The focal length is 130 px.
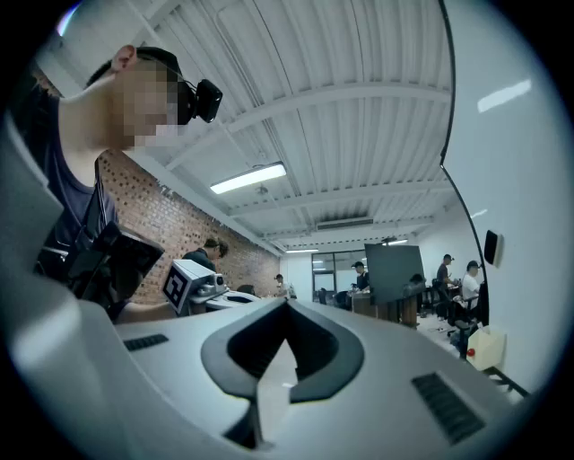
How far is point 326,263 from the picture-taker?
4.631 metres

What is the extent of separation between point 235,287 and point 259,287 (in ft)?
3.829

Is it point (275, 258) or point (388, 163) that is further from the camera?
point (275, 258)

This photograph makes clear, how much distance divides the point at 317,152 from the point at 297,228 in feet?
8.732

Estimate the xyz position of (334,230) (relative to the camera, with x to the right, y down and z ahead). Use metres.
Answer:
(1.245, 0.056, 3.345)

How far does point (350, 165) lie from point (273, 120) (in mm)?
1345

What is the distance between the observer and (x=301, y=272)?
475.8 cm

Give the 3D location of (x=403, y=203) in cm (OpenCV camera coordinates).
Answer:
(290.8, -61.7, 272.7)

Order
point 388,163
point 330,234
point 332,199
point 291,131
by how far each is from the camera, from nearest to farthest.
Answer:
point 291,131, point 388,163, point 332,199, point 330,234

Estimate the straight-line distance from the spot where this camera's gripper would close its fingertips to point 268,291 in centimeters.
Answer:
503.0

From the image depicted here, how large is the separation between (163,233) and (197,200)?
0.901m

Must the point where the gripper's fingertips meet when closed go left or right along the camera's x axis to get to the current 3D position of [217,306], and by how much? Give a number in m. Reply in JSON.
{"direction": "left", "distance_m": 0.094}

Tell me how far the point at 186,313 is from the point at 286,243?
4.624 m

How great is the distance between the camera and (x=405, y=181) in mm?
2083

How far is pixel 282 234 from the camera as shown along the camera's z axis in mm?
4302

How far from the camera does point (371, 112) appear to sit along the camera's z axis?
114.0 centimetres

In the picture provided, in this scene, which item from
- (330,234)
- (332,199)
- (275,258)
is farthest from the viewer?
(275,258)

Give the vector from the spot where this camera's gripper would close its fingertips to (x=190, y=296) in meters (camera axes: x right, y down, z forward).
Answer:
(-0.143, 0.053, 0.066)

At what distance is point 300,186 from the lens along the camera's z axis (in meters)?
2.467

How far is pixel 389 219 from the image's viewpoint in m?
3.508

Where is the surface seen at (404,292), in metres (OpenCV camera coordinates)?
(1.554, 0.847, 1.352)

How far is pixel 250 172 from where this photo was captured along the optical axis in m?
1.610

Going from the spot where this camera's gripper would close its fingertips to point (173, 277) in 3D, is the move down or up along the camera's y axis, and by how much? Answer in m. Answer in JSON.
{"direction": "down", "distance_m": 0.027}

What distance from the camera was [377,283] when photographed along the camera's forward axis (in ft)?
4.366

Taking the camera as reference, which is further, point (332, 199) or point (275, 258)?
point (275, 258)

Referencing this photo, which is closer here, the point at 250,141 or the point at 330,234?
the point at 250,141

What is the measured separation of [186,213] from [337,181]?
2771mm
